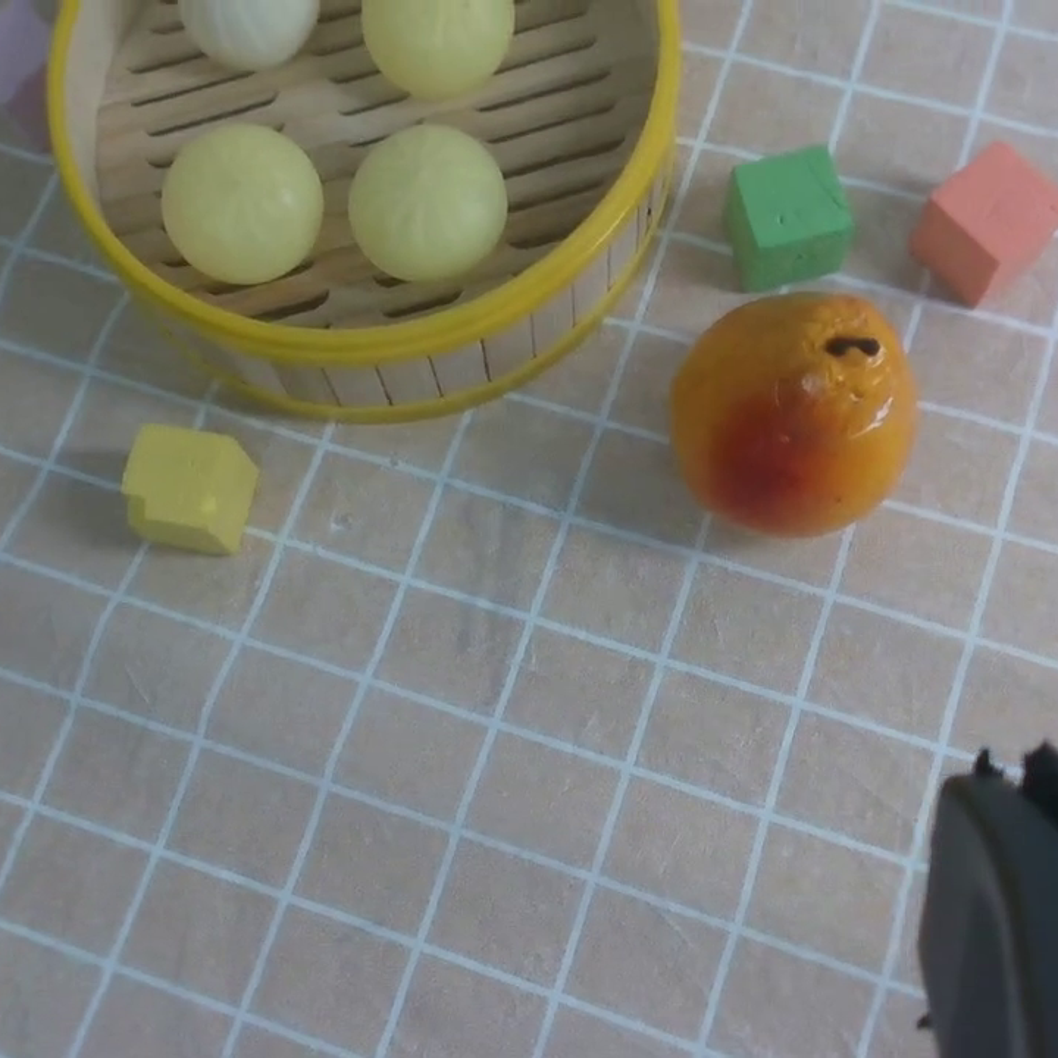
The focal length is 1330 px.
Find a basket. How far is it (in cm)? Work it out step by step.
Pixel: (338, 343)
Edges: (75, 210), (664, 210)
Size in pixels = 664 − 75 = 589 px
True size ≈ 21.4 cm
Distance = focal length × true size ÷ size in pixels = 1330 × 21.4 ÷ 589 = 48.3 cm
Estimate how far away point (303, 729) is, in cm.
48.0
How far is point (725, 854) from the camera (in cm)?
45.2
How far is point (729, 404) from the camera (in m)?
0.425
